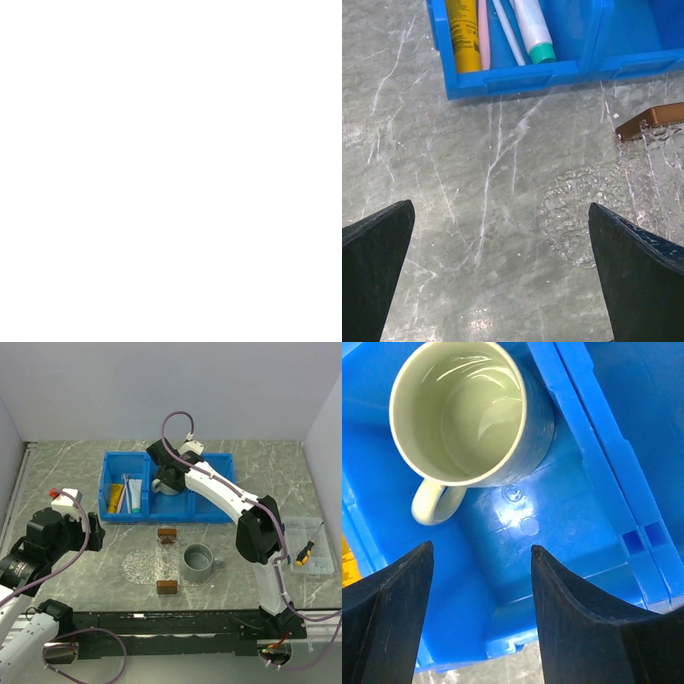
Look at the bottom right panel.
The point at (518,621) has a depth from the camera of 25.4 cm.
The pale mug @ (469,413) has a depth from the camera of 26.7 cm.
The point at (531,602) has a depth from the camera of 27.9 cm.
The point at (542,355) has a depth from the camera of 14.8 cm.
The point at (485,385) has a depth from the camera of 25.6 cm.
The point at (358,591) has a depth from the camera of 8.5 cm.
